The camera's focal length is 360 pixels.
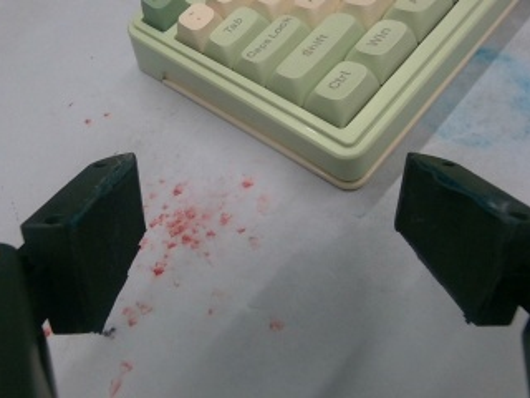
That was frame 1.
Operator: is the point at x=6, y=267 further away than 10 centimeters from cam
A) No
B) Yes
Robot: A
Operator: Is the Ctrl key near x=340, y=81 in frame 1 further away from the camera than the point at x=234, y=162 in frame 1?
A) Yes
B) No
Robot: B
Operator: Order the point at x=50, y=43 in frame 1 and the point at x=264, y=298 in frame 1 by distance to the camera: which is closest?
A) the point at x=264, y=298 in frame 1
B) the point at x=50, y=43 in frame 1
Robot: A
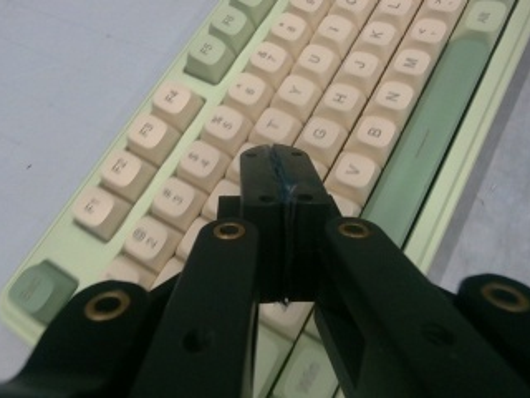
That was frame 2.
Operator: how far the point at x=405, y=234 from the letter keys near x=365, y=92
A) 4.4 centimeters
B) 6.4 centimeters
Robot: B
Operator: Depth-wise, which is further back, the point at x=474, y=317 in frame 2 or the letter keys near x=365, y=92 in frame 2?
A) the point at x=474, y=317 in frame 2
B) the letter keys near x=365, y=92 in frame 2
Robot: B
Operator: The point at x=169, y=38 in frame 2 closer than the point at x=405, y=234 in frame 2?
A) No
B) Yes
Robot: A
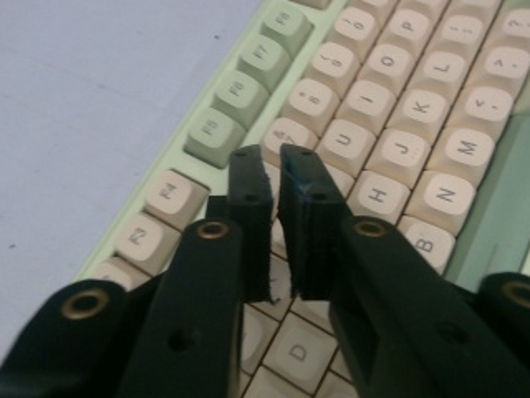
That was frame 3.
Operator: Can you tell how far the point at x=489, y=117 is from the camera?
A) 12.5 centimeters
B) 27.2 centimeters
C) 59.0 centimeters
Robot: A
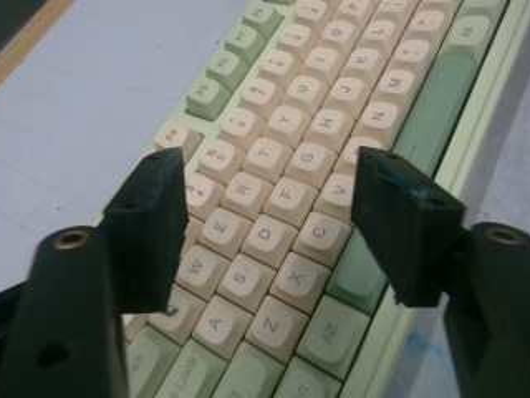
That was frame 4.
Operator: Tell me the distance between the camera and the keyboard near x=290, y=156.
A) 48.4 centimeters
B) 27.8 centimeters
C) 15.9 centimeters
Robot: C
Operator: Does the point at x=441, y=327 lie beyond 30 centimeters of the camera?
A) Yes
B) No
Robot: B
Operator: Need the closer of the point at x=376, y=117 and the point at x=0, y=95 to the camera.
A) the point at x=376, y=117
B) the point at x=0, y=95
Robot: A
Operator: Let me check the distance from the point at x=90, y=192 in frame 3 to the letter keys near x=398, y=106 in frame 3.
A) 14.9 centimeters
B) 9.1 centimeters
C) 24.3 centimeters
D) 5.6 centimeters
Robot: A
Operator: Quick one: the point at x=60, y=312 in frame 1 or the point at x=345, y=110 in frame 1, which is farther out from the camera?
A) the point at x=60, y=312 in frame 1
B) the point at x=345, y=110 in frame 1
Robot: B
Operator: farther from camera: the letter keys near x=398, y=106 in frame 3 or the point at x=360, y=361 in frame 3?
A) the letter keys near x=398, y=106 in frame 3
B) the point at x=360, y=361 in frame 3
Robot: A
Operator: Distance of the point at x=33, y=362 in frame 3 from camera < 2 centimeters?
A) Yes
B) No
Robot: B
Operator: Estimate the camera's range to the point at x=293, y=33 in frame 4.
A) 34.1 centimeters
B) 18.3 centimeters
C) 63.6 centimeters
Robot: B
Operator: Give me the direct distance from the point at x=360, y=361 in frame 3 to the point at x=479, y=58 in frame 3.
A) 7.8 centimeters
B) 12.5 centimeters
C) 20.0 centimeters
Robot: B
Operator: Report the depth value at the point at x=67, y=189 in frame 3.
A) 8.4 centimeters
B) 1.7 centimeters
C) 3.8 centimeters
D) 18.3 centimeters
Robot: D
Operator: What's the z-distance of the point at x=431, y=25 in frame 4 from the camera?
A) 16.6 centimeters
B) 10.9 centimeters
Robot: A
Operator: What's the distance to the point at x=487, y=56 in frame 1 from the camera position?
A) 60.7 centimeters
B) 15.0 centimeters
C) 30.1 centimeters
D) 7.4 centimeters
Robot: B
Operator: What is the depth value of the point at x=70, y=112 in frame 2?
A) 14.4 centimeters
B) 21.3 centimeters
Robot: B
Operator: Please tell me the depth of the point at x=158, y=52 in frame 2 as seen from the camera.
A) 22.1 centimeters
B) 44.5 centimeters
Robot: A
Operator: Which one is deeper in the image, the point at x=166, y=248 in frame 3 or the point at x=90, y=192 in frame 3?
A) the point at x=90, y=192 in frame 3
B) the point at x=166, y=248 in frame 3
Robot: A
